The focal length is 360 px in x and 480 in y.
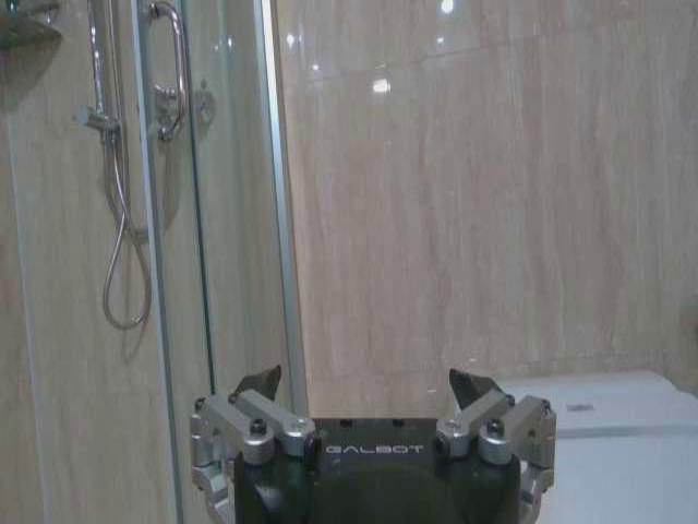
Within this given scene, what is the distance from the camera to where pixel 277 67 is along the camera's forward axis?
0.950m

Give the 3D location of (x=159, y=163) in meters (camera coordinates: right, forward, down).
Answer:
(-0.294, 0.538, -0.118)

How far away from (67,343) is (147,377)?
27.7 cm

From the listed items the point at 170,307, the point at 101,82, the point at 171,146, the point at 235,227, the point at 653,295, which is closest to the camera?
the point at 170,307

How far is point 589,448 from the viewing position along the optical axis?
1.662 feet

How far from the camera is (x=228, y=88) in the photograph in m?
0.712

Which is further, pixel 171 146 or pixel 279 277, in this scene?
pixel 279 277

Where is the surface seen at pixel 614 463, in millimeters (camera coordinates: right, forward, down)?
(365, 484, 205)

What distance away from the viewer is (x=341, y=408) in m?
0.918

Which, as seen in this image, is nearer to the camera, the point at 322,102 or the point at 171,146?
the point at 171,146

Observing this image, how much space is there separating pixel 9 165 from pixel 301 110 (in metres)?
0.908

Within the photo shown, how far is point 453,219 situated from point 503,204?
12.5cm

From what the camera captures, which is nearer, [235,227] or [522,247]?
[235,227]

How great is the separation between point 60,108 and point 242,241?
30.49 inches

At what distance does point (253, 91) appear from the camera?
86.9 cm

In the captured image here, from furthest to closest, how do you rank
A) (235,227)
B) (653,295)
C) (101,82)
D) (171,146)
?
(101,82) → (653,295) → (235,227) → (171,146)

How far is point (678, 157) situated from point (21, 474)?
1.892 metres

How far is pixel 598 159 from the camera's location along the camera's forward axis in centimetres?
83.9

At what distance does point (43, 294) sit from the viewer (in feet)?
3.487

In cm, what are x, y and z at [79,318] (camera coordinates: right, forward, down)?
(-81.2, 104.4, 11.7)

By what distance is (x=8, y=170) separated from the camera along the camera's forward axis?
1.062 meters

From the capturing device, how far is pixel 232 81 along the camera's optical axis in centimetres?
73.7

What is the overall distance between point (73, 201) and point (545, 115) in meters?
1.315
